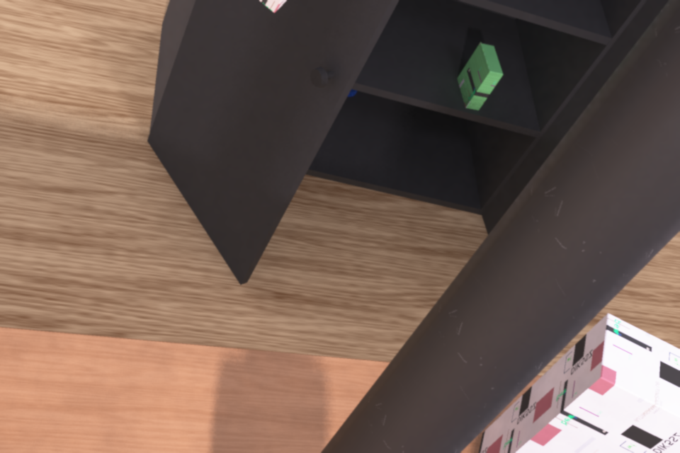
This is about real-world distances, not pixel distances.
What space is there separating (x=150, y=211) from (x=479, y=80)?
2.004 feet

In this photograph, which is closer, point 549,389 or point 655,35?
point 655,35

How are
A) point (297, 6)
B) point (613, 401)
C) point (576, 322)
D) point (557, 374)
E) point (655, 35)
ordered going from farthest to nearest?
point (297, 6), point (557, 374), point (613, 401), point (576, 322), point (655, 35)

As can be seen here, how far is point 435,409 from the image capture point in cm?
46.8

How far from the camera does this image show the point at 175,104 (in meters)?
1.68

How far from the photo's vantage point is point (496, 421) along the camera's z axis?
2.936ft

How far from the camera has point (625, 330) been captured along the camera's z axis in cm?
76.4

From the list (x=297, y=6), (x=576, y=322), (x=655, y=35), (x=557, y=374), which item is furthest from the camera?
(x=297, y=6)

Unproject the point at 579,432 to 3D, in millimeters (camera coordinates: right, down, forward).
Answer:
(185, 159, 775)

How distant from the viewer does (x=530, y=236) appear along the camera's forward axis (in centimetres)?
39.2

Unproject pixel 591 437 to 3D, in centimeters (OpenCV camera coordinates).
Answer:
(19.4, 16.3, 77.5)

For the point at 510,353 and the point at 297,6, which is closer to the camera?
the point at 510,353

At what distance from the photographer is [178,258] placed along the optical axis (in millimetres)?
1665

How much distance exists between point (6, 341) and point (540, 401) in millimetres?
431

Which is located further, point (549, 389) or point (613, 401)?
point (549, 389)

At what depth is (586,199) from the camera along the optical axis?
368mm

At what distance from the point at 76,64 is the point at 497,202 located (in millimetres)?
837

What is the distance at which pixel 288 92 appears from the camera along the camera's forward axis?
1432 millimetres

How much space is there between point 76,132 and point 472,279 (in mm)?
1428

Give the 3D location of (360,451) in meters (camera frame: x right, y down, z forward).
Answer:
(0.010, 0.117, 0.520)

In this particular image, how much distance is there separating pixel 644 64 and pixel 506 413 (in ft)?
1.92

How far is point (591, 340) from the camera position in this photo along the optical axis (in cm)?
77.6

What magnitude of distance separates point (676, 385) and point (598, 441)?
0.07 meters
